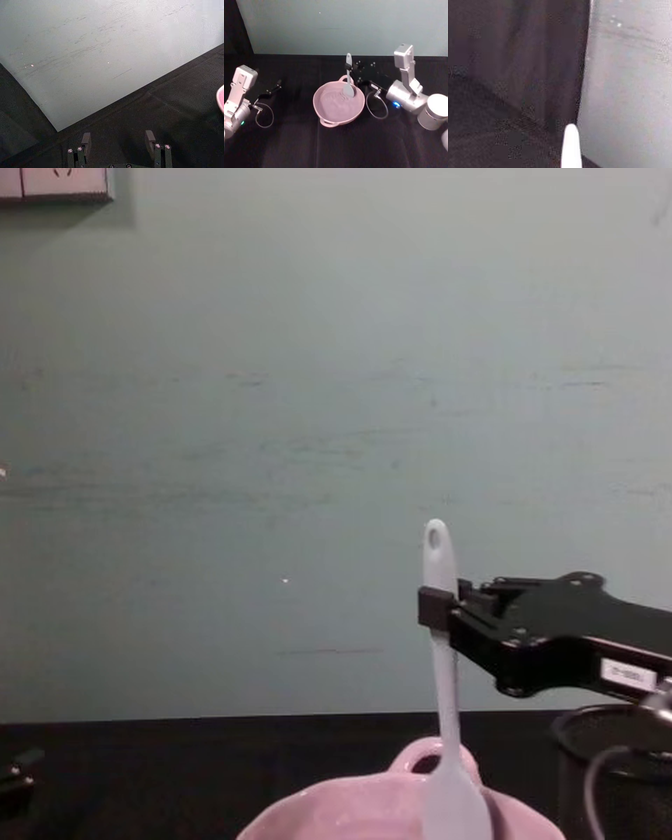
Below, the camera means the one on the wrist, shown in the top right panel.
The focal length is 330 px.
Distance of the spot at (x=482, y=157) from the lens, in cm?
around 52.1 cm
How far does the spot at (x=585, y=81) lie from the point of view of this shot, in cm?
around 94.1 cm
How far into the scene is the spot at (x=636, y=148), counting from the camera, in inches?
around 33.2 in
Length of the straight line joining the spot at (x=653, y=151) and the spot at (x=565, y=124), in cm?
around 25.1 cm
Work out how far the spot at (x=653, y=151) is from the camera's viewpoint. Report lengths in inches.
around 31.9 in
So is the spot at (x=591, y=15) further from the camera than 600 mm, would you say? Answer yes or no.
yes
